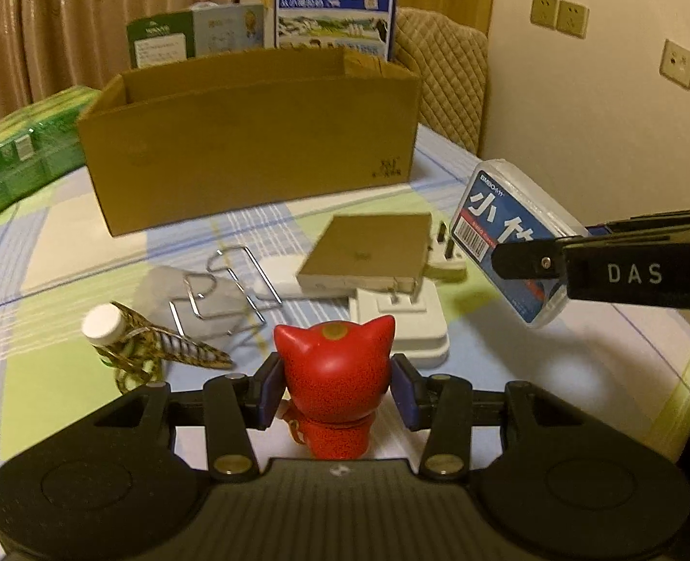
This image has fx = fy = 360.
the spot at x=490, y=32 depth: 79.4 cm
viewer distance to the spot at x=243, y=180: 32.2 cm
straight-line distance the spot at x=239, y=151 to the spot at x=85, y=39: 131.1 cm
distance to the spot at x=544, y=121 minus distance to the spot at x=247, y=450: 71.6 cm
the spot at x=378, y=99 camera range: 31.7 cm
range to the spot at x=239, y=151: 29.9 cm
distance from the spot at x=378, y=99 to the spot at x=490, y=32: 81.4 cm
